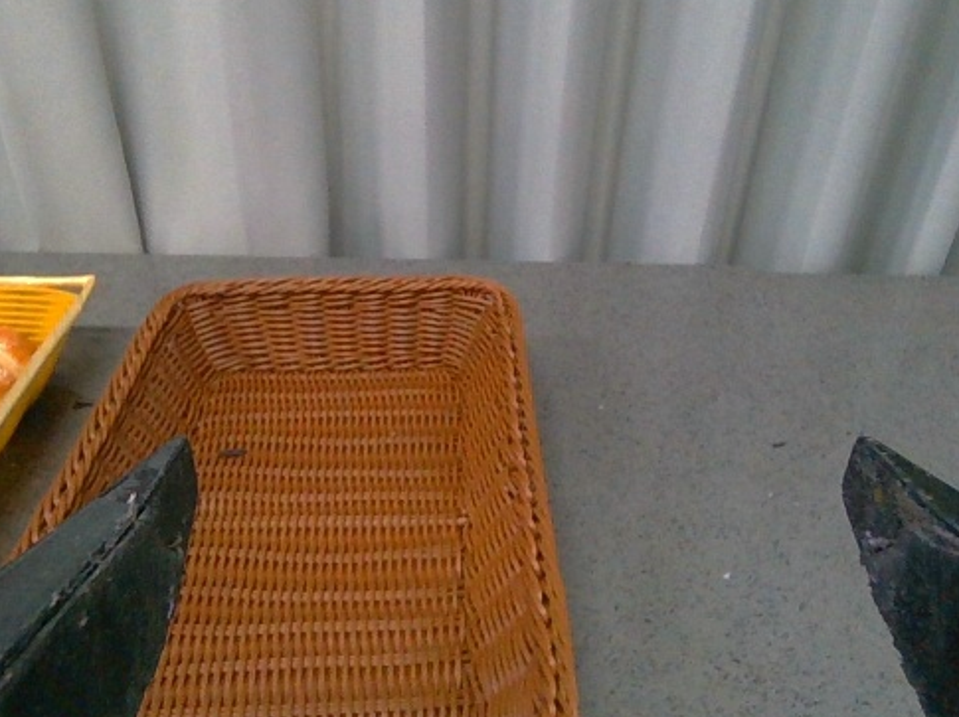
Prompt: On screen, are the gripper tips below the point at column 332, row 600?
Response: no

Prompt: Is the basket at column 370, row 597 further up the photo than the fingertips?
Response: no

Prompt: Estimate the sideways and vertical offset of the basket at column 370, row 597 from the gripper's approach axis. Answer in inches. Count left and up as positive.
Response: [+1.7, -10.7]

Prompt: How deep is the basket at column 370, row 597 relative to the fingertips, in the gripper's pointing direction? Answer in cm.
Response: 19.0

